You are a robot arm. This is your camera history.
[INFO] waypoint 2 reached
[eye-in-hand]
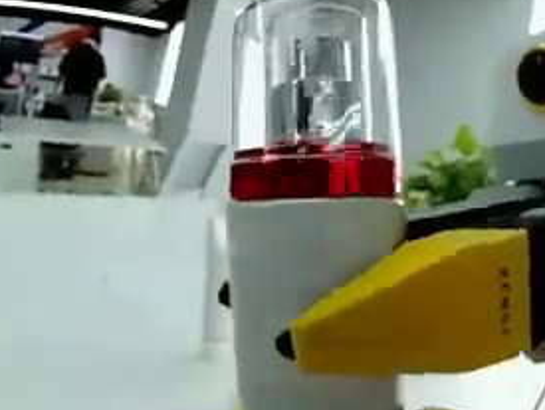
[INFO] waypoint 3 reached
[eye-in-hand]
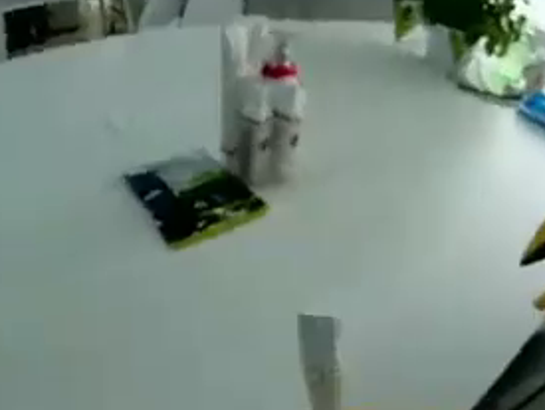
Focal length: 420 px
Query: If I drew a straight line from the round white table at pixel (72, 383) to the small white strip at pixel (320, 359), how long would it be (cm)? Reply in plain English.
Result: The real-world distance between the round white table at pixel (72, 383) and the small white strip at pixel (320, 359) is approximately 24.4 cm.
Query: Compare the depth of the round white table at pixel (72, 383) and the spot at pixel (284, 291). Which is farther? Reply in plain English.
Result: Out of the round white table at pixel (72, 383) and the spot at pixel (284, 291), the one further from the camera is the spot at pixel (284, 291).
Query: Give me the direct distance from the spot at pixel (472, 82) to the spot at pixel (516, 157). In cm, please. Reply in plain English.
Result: From the spot at pixel (472, 82) to the spot at pixel (516, 157) it is 38.3 cm.
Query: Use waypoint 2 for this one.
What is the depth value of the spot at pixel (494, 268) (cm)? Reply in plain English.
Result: Seen from the camera, the spot at pixel (494, 268) lies at a depth of 6.7 cm.
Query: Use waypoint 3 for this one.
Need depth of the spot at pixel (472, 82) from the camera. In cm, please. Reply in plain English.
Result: The spot at pixel (472, 82) has a depth from the camera of 93.4 cm.
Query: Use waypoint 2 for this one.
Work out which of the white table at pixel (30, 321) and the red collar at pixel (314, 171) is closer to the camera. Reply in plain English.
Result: Of the two, the white table at pixel (30, 321) and the red collar at pixel (314, 171), the one nearest the camera is the red collar.
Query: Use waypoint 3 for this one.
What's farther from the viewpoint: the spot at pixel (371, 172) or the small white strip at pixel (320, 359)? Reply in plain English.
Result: In terms of distance to the camera, between the spot at pixel (371, 172) and the small white strip at pixel (320, 359) the larger belongs to the spot at pixel (371, 172).
